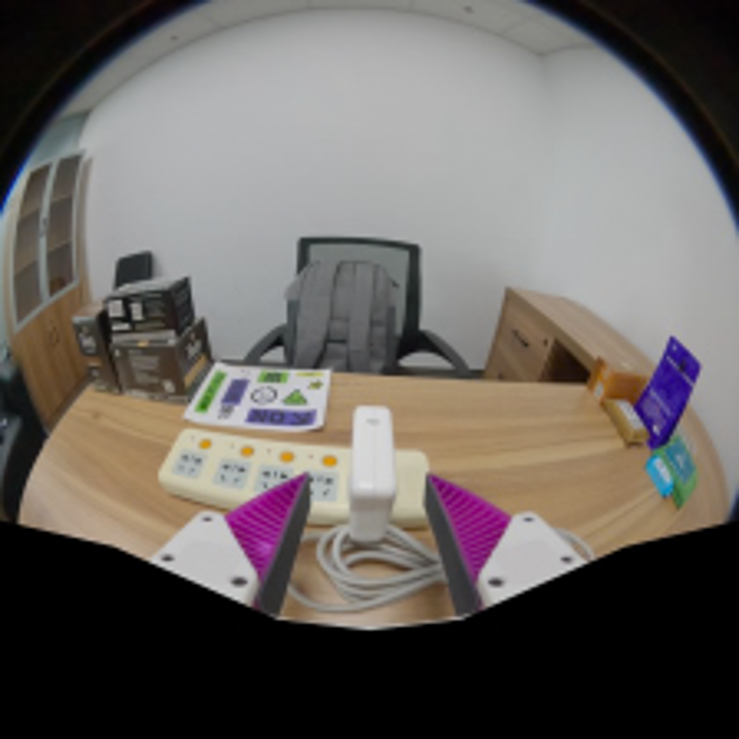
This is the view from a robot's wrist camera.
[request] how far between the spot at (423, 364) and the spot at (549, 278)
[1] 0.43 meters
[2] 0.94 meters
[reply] [2] 0.94 meters
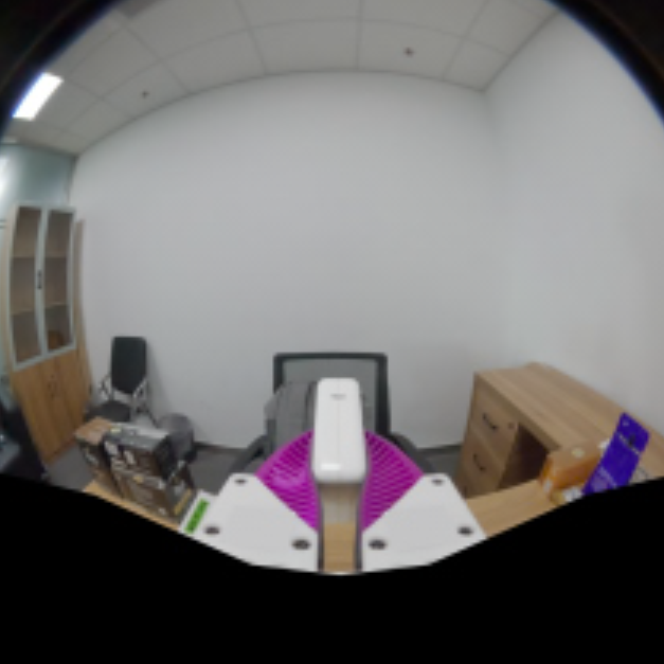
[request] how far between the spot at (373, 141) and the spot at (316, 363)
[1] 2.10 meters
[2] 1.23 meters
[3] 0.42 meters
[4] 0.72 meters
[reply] [2] 1.23 meters
